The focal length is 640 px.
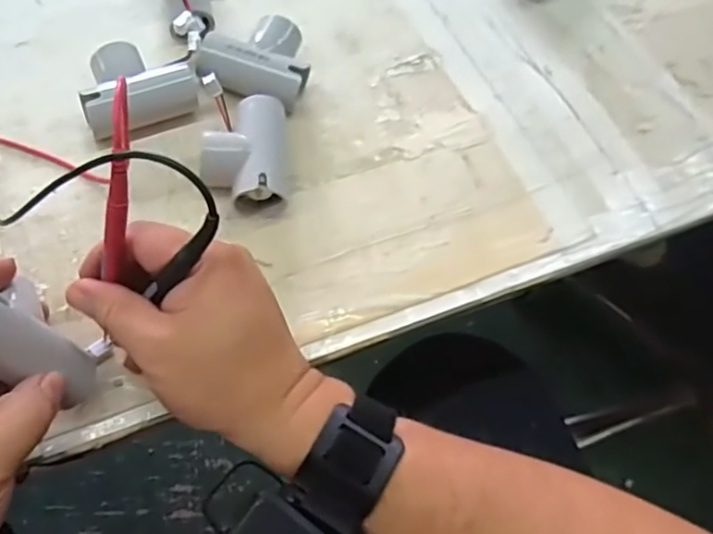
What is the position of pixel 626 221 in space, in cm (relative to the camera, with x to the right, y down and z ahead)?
(17.1, -3.1, 46.9)

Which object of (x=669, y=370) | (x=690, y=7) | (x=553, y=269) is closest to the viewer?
(x=553, y=269)

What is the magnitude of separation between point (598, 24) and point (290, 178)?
0.950 ft

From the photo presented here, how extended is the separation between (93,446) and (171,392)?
3.10 inches

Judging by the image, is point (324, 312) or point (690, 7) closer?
point (324, 312)

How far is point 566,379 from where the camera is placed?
4.329 feet

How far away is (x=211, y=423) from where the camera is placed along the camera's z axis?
29.5cm

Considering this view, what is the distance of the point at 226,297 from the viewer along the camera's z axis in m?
0.291

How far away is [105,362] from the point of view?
343 millimetres

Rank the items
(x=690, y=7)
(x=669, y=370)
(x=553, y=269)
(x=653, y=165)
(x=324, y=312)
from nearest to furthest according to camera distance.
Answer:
(x=324, y=312) < (x=553, y=269) < (x=653, y=165) < (x=690, y=7) < (x=669, y=370)

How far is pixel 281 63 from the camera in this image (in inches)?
16.78

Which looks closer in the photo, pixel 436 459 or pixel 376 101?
pixel 436 459

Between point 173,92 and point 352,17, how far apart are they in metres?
0.171

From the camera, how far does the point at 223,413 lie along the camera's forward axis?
0.954 ft

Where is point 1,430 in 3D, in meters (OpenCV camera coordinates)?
(-0.149, 0.070, 0.249)

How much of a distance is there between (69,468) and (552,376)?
89.9 centimetres

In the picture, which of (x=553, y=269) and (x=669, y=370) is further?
(x=669, y=370)

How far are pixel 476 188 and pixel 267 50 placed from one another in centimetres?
16.8

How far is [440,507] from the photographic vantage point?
28.2 centimetres

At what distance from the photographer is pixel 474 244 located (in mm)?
436

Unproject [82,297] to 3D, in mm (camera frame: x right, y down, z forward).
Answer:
(-137, 16, 303)

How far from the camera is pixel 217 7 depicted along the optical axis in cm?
47.7

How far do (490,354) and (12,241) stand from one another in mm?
419
